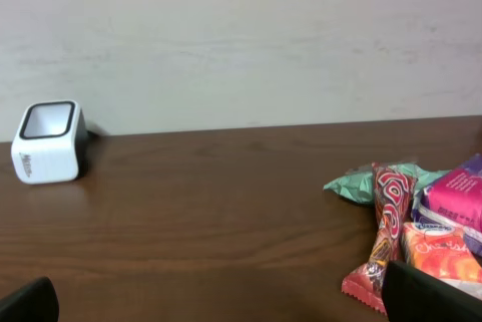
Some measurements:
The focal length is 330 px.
Is the small orange packet near 438,254 positioned to the left or right of the gripper in this frame? Tell me briefly.

I'd say right.

In which direction and by how much should the end effector translate sideways to align with the green packet near 351,186? Tell me briefly.

That's 0.168 metres to the right.

State whether the white barcode scanner appears left or right of the gripper. Tell me briefly.

Should be left.

What lateral offset do the fingertips have to make up to be aligned with the red wrapper near 363,281? Tell me briefly.

Probably 0.131 metres to the right.

If the hand keeps moving straight where it points, how far until the fingertips are level with the red wrapper near 363,281? Tell me briefly.

Approximately 0.145 metres.

